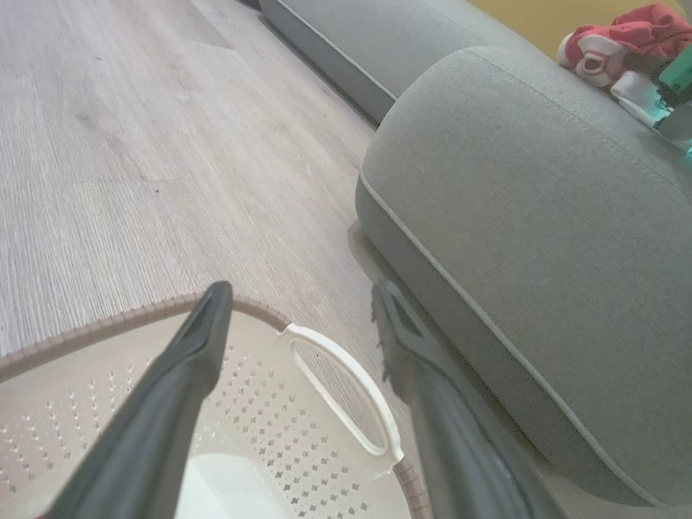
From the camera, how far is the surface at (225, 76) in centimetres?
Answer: 89.1
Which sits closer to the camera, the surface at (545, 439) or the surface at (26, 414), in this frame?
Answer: surface at (26, 414)
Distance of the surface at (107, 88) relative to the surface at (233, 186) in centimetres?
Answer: 33.3
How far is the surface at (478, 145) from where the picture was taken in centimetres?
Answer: 43.8
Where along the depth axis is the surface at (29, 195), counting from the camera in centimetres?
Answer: 39.8
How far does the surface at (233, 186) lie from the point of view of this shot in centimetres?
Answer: 60.0
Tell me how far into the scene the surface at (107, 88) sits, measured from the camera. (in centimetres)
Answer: 62.0
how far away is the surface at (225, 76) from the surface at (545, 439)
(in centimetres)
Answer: 100.7
